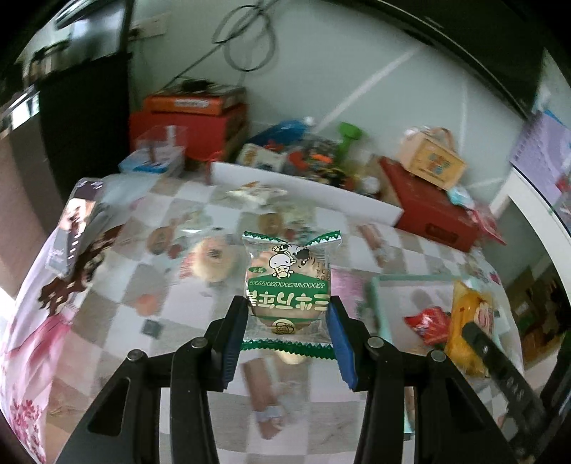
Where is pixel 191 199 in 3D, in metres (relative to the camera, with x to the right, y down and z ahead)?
(-0.157, -0.078, 0.342)

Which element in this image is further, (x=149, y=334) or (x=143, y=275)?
(x=143, y=275)

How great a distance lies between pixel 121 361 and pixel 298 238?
0.305m

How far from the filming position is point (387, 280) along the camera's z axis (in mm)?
308

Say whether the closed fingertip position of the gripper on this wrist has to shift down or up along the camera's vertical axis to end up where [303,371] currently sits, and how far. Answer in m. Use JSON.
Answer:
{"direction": "down", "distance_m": 0.107}

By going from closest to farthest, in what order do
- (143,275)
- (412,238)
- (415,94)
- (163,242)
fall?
(143,275)
(163,242)
(412,238)
(415,94)

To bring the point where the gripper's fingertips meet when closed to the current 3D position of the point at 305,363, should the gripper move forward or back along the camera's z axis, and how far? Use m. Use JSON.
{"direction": "forward", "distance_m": 0.095}

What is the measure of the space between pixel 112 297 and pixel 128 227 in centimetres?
11.5

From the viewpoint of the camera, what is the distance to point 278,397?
7.64 inches

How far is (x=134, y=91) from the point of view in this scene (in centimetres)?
48.8

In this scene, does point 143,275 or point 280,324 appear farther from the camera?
point 143,275

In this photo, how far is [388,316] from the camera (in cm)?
28.6

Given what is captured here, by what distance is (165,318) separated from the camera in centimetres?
22.1

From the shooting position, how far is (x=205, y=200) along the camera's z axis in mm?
347

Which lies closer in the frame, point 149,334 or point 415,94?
point 149,334

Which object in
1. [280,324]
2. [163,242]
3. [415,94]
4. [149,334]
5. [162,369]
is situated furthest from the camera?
[415,94]

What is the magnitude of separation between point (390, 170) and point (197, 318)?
2.021 ft

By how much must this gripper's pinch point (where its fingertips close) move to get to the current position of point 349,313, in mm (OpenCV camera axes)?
(77, 46, 114)

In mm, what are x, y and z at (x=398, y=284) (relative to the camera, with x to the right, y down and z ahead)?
(187, 64, 321)

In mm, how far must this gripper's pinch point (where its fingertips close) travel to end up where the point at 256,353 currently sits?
129

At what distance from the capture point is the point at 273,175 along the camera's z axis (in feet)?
1.318

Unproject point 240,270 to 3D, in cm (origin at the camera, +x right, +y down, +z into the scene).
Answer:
(-5.9, 3.3, 29.1)

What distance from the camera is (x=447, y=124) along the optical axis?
0.496 meters

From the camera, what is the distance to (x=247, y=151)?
1.586 ft

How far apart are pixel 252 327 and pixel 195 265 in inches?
5.87

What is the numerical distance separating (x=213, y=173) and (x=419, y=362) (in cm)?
43.7

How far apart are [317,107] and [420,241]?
47.4 cm
